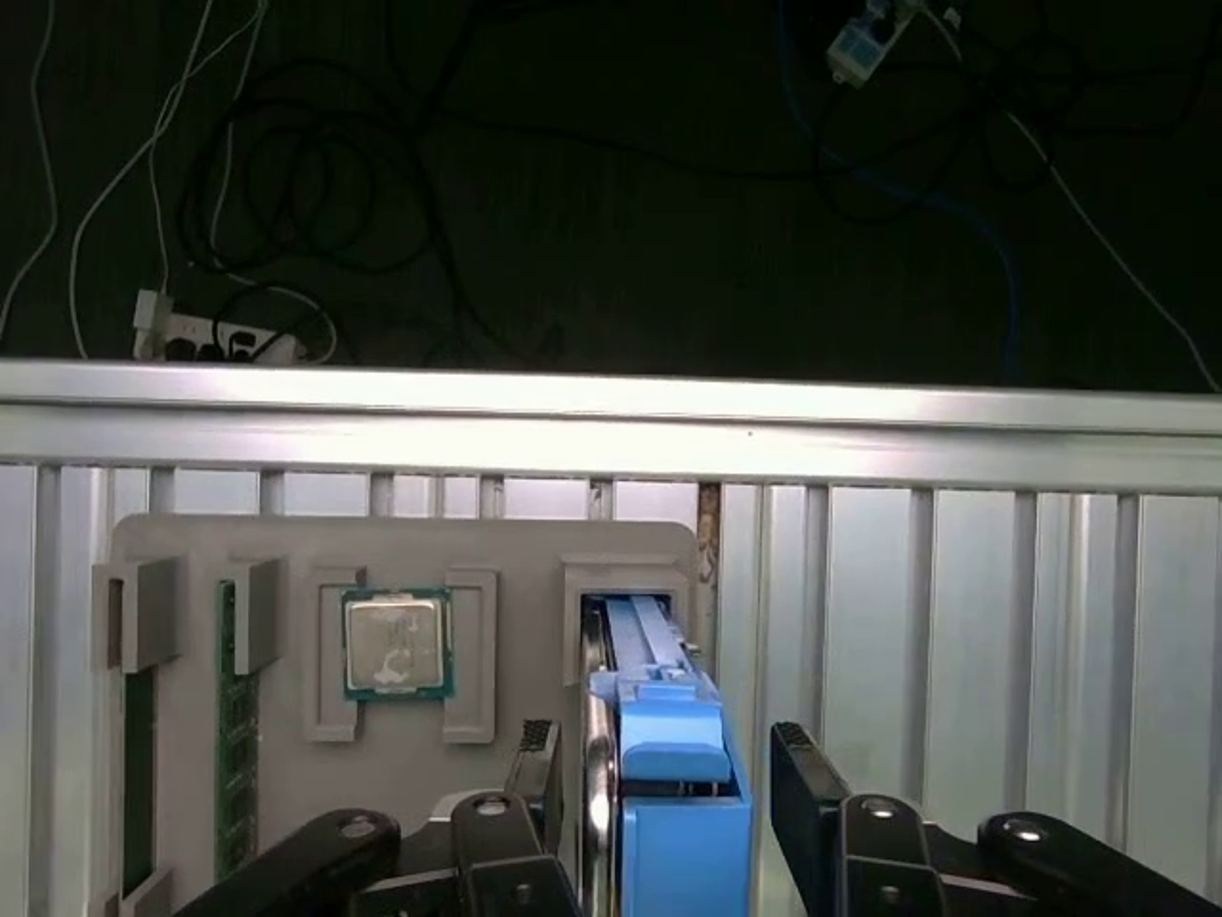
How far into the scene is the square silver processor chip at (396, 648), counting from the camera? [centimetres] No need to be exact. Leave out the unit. 25
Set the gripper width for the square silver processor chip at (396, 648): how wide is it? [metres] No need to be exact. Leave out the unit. 0.03
